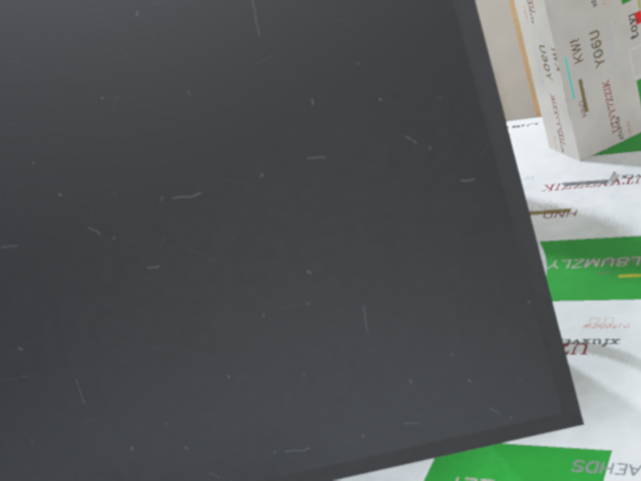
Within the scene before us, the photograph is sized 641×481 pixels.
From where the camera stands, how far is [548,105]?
0.946m

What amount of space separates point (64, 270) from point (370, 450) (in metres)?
0.184

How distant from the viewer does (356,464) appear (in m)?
0.500

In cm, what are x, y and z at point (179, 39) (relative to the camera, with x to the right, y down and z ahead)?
(-6.0, -8.6, 39.8)

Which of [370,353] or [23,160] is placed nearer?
[23,160]

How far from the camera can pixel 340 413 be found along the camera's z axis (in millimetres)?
485

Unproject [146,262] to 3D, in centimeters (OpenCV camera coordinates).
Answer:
(-8.4, 1.0, 45.0)

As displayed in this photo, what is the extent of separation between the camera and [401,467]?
62.2 cm

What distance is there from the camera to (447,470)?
1.983 feet

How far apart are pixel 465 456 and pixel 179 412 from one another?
0.214 metres

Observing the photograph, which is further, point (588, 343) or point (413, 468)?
point (588, 343)

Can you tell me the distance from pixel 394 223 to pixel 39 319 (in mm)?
185

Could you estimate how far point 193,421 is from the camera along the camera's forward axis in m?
0.492

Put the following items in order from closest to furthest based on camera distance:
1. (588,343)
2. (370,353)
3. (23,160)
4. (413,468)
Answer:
(23,160) → (370,353) → (413,468) → (588,343)

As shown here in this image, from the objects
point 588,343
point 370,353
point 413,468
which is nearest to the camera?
point 370,353

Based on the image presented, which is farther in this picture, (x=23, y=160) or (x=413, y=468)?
(x=413, y=468)

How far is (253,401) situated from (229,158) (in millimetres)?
136

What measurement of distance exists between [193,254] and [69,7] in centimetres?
12.5

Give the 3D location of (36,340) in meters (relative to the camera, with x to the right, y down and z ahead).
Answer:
(-0.144, 0.051, 0.474)

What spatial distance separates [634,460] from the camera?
0.558 meters

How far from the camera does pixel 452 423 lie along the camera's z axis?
48.4 centimetres

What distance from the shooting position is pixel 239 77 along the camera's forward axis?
405 mm

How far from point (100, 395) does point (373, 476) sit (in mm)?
216
